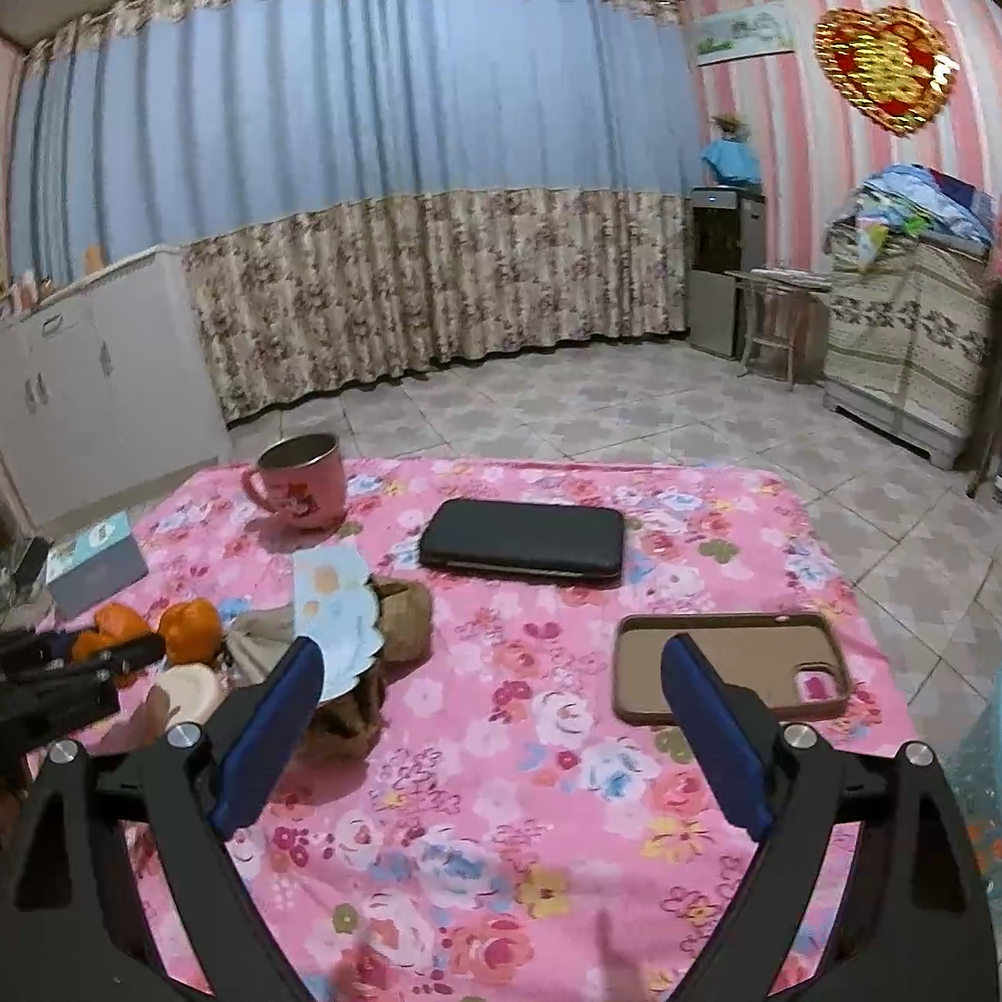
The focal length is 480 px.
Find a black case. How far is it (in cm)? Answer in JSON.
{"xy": [489, 537], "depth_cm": 36.0}
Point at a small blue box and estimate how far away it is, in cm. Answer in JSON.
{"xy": [100, 561], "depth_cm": 33.0}
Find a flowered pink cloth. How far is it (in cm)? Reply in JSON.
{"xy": [519, 843], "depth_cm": 17.0}
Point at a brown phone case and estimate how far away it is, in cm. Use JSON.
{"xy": [759, 652], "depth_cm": 24.9}
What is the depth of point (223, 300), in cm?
181.9
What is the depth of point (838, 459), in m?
1.369
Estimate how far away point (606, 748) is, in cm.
21.7
